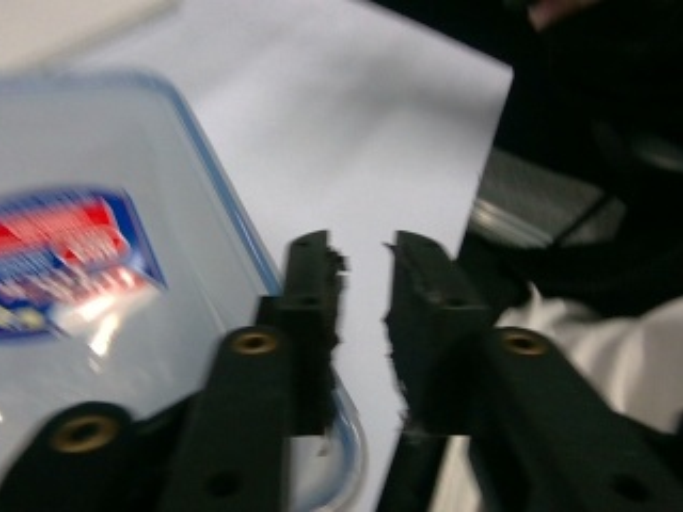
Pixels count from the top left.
Find the distance between the pale desk at (346, 118) and the camera. Report lengths in cm.
34.1 cm.
So how far away from us is point (474, 429) in this picture? Report lengths in cm.
7.7 cm.
How far is point (338, 468) from where the picture was taken? Report lengths in cm.
18.0 cm.
Measure the straight-line distance from the pale desk at (346, 118) to point (338, 468). Report lengths in cm.
24.4 cm.
Distance of point (120, 414) from the lens? Report lengths in cm.
5.9 cm.
What's the distance to point (466, 184) from the camera position? Report lengths in cm.
32.6 cm.
